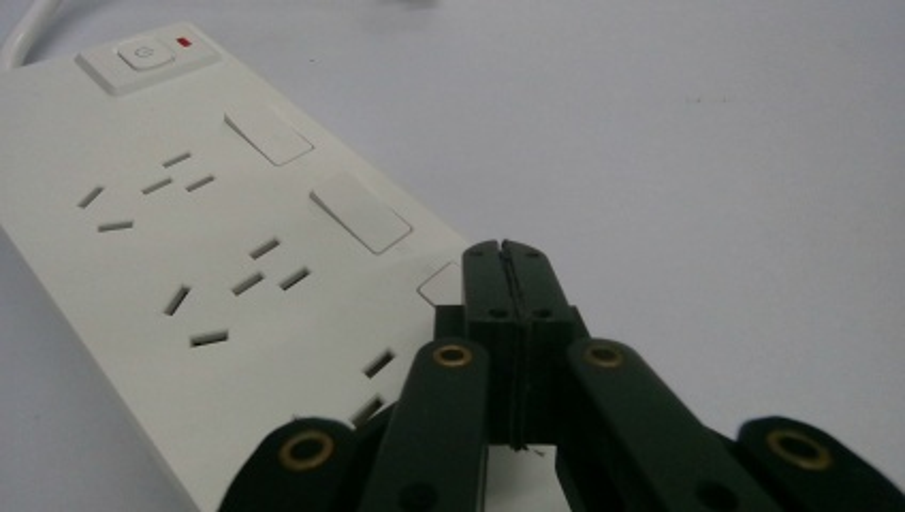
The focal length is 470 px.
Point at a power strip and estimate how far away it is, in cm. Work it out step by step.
Location: (246, 269)
Opposite edges: (71, 323), (337, 142)
Size in pixels = √((337 − 71)² + (323 − 142)²) = 322 px
Physical size ≈ 8.3 cm
Distance = focal length × physical size ÷ size in pixels = 470 × 8.3 ÷ 322 = 12.1 cm
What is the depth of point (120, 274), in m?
0.111
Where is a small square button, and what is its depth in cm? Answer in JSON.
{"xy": [141, 52], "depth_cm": 15.8}
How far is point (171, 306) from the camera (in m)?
0.108
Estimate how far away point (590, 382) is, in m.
0.066
